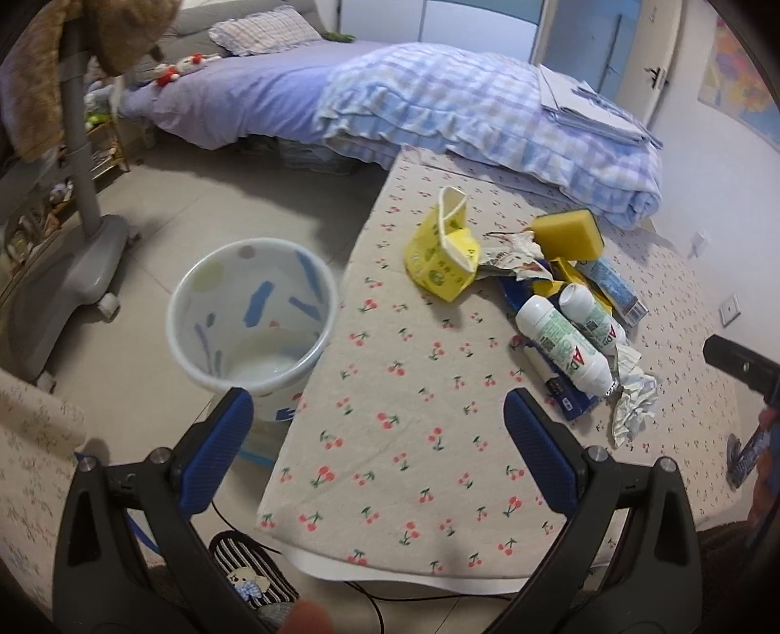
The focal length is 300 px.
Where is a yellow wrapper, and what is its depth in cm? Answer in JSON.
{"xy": [442, 251], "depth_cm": 25.3}
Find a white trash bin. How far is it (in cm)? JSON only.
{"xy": [250, 320], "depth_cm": 42.5}
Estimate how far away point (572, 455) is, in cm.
6.3
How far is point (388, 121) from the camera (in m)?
0.47
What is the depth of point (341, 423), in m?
0.22
